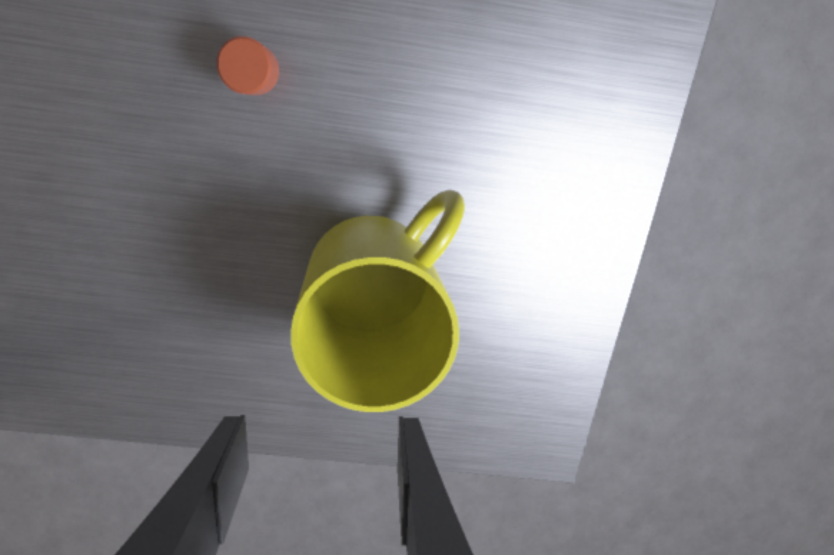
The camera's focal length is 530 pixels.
the mug seen at (378, 309) observed depth (metres) = 0.34
range to the cylinder seen at (246, 66) from gripper tips (metres) = 0.21
in-plane offset from the gripper axis to the point at (499, 180) (metres) = right by 0.09, up by 0.04
